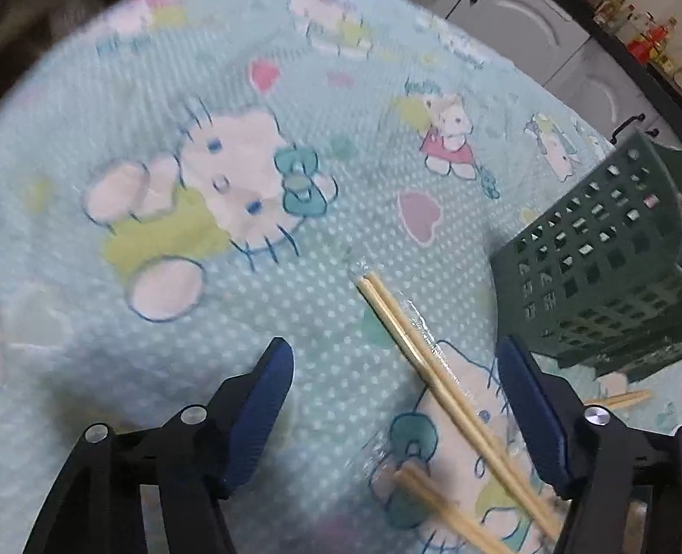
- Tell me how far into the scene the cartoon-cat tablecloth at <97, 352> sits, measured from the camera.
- Roughly 107 millimetres
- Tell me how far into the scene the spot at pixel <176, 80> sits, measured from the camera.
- Roughly 172 millimetres
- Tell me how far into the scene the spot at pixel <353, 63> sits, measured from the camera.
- Roughly 247 millimetres
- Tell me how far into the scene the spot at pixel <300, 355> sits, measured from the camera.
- Roughly 138 millimetres
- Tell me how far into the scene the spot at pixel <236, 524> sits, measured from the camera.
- Roughly 100 millimetres
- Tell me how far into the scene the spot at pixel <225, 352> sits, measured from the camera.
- Roughly 127 millimetres
